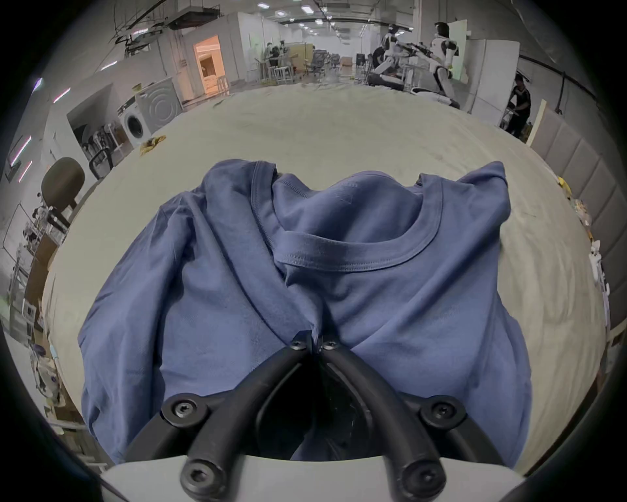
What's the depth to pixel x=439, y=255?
10.4 centimetres
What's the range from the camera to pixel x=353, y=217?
11.0 centimetres
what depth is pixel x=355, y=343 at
9.9 centimetres
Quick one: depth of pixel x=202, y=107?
50.3 centimetres
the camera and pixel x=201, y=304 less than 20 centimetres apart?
Yes
